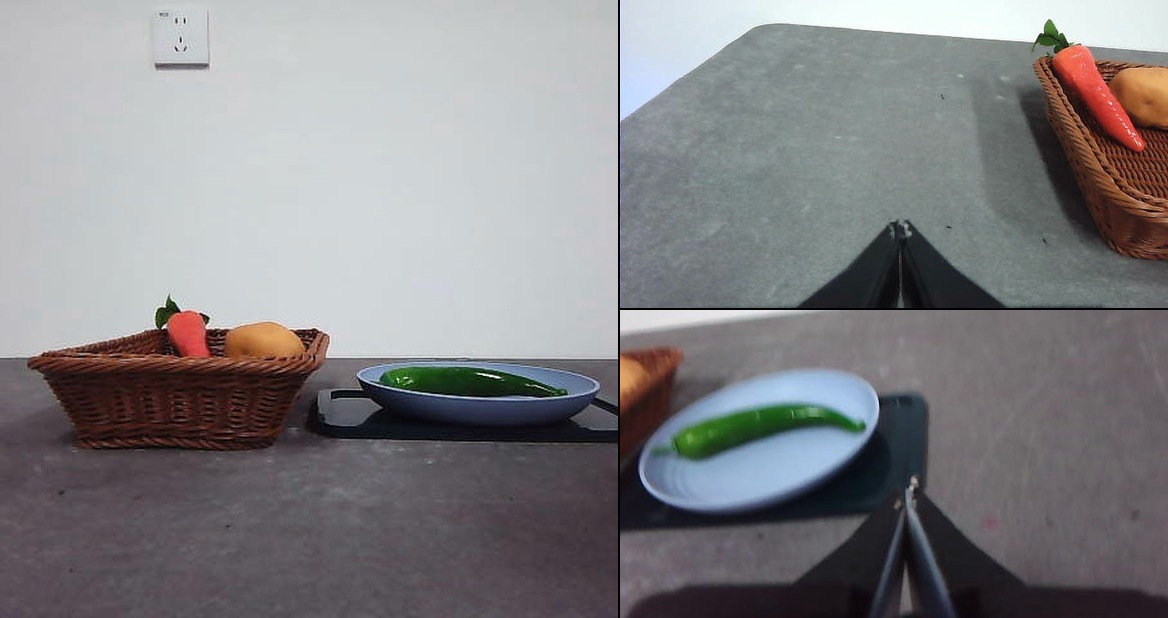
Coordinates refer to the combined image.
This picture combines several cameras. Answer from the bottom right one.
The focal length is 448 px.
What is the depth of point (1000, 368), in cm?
47.5
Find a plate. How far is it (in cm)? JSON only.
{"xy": [779, 467], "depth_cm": 37.4}
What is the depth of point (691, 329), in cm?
75.9
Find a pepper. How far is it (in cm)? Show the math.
Position in the image: (760, 426)
Endpoints: (671, 443), (843, 413)
Size in pixels = sqrt((843 - 671)**2 + (443 - 413)**2) = 175 px
True size ~ 14.6 cm
Depth = focal length * true size / size in pixels = 448 * 14.6 / 175 = 37.4 cm
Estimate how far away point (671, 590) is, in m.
0.287
